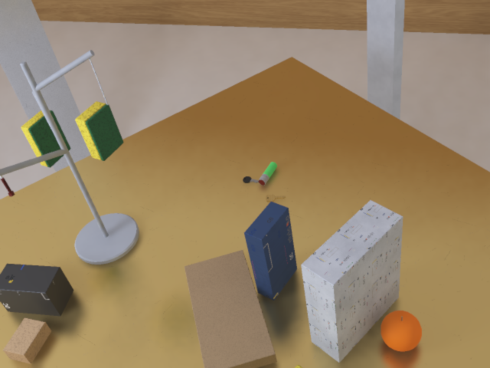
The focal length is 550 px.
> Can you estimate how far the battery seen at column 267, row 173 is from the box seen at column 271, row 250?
Approx. 35 centimeters.
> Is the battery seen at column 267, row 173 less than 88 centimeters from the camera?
Nope.
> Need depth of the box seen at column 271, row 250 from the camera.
Approx. 97 centimeters.
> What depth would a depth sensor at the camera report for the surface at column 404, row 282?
Approx. 103 centimeters.
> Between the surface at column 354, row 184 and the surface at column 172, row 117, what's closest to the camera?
The surface at column 354, row 184.
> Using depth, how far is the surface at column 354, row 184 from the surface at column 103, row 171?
Approx. 63 centimeters.
